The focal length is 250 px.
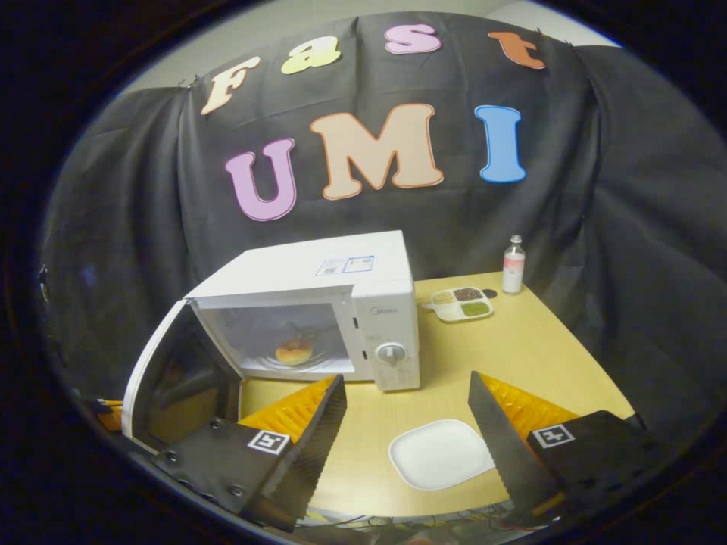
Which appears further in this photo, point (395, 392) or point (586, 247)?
point (586, 247)

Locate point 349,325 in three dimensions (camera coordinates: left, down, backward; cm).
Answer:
(2.4, 9.6, -37.6)

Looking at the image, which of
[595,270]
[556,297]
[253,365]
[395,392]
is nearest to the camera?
[395,392]

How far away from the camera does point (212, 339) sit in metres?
0.41

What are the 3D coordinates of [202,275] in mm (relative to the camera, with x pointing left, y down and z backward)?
(662, 11, -828)

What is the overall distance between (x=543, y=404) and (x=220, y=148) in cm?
100.3

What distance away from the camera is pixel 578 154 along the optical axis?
50.1 centimetres

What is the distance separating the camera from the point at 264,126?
59.9cm

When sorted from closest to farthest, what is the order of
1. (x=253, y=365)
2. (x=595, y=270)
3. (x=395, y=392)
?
(x=395, y=392) → (x=253, y=365) → (x=595, y=270)

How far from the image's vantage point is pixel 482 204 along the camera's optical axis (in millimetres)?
680

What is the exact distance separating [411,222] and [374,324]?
0.50m

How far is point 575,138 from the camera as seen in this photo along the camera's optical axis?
0.47m

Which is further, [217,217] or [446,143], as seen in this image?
[217,217]

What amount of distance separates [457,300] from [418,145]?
0.54m

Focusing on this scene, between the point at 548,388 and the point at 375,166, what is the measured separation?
769 mm

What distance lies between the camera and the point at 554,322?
459 mm

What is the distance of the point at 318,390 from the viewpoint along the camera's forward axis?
12.0 centimetres

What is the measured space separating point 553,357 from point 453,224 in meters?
0.54

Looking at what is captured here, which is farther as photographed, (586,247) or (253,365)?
(586,247)

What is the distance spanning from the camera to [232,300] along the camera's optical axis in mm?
374

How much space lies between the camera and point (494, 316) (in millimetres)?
557

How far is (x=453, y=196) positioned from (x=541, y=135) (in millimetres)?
436

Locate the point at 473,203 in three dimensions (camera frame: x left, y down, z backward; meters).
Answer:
(-0.343, -0.255, -0.682)
